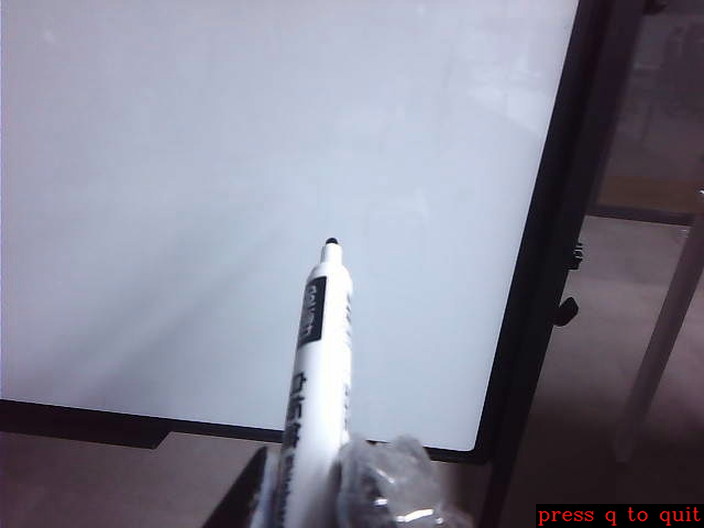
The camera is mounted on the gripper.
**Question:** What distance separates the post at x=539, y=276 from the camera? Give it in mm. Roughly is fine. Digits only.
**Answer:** 398

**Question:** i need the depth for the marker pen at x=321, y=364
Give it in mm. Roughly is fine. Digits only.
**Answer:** 116

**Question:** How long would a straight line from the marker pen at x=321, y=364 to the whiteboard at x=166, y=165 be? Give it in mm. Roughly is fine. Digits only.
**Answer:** 340

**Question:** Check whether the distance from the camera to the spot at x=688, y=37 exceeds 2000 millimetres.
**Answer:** Yes

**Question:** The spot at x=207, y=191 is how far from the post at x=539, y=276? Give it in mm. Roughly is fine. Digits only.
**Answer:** 277

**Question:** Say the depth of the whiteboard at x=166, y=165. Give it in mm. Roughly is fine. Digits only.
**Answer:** 405

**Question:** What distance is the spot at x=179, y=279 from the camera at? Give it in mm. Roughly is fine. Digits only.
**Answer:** 448

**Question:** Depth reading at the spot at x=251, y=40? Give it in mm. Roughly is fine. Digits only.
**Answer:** 362

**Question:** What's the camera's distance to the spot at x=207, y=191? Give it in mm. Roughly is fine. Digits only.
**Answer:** 412

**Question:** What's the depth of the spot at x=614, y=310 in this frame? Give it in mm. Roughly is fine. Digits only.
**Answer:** 2036

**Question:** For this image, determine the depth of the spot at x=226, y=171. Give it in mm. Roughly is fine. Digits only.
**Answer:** 404

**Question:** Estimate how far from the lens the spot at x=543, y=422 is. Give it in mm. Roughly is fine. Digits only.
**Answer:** 1443

